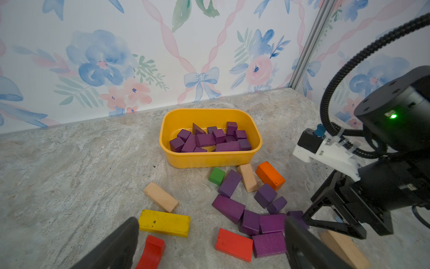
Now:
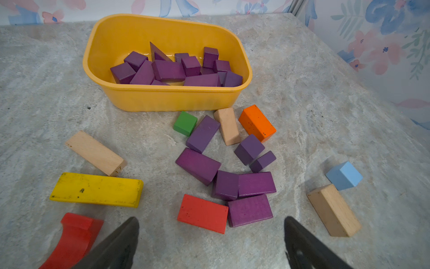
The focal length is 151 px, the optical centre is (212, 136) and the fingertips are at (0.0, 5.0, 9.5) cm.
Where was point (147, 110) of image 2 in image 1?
[191, 167]
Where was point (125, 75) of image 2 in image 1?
[178, 145]
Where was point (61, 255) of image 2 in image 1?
[144, 264]
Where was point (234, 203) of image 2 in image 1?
[257, 237]
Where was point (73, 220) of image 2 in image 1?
[152, 240]
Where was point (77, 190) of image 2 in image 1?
[151, 221]
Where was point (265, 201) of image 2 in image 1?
[282, 237]
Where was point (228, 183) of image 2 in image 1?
[252, 219]
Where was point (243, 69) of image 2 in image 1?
[255, 136]
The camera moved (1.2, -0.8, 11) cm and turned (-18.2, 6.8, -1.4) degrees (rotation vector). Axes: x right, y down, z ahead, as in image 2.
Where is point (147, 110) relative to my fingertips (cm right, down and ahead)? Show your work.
Same point in image 1: (191, 167)
Lens distortion: small
Without the rotation = (191, 167) rotated by (18.2, -6.8, 1.4) degrees = (172, 118)
Shift in x = 172 - 147 = 25 px
Pixels from centre = 172 - 212 = -40 px
Depth = (focal length * move right - pixels from centre * move ahead) / shift = (151 * 1.2 - (-40) * 11) / 25 = (181.2 - (-440)) / 25 = 621.2 / 25 = 24.8 cm
Right of the camera: about -10.6 cm
Down from the camera: about -3.9 cm
From the fingertips = (right, down, depth) - fingertips = (-10.6, -3.9, 24.8) - (0.0, 5.0, 9.5) = (-10.6, -8.9, 15.3) cm
Between the fingers? no
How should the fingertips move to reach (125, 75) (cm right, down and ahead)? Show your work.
Same point in image 1: (178, 145)
Lens distortion: small
Without the rotation = (178, 145) rotated by (18.2, -6.8, 1.4) degrees = (157, 94)
Shift in x = 157 - 125 = 32 px
Pixels from centre = 157 - 212 = -55 px
Depth = (focal length * move right - pixels from centre * move ahead) / shift = (151 * 1.2 - (-55) * 11) / 32 = (181.2 - (-605)) / 32 = 786.2 / 32 = 24.6 cm
Right of the camera: about -14.2 cm
Down from the camera: about -9.3 cm
From the fingertips = (right, down, depth) - fingertips = (-14.2, -9.3, 24.6) - (0.0, 5.0, 9.5) = (-14.2, -14.3, 15.1) cm
Between the fingers? no
